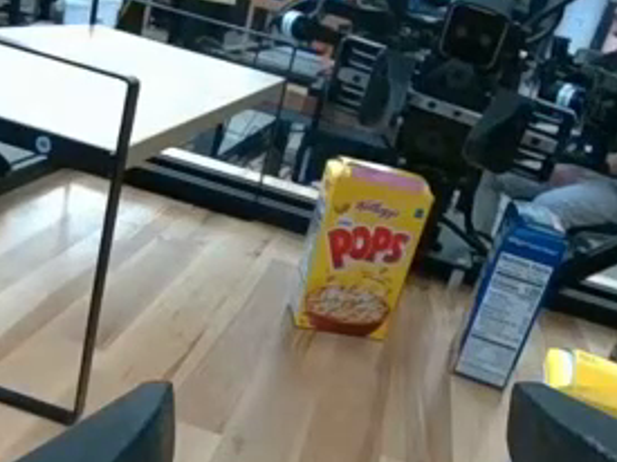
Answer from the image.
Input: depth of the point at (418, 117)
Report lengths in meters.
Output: 0.571
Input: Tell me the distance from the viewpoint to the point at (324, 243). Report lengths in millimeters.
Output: 528
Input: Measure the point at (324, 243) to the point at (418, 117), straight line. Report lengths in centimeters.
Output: 12.8
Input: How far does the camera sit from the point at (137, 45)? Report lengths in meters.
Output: 0.657
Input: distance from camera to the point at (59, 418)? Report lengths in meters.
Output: 0.368
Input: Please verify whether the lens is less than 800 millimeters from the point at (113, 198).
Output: Yes
